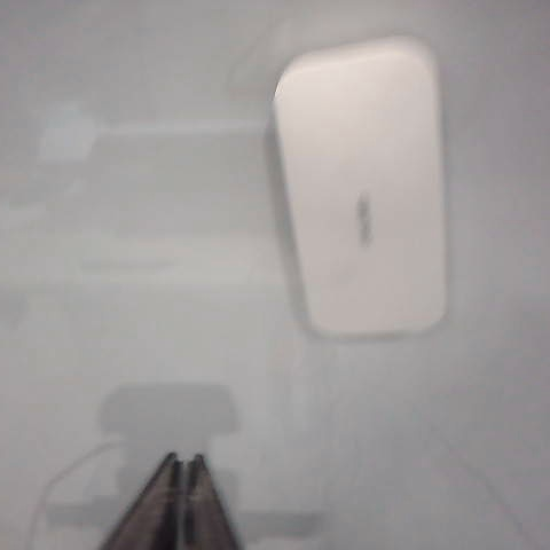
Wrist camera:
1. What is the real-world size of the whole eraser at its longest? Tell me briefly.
around 5.3 inches
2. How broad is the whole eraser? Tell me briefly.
I'd estimate 2.7 inches.
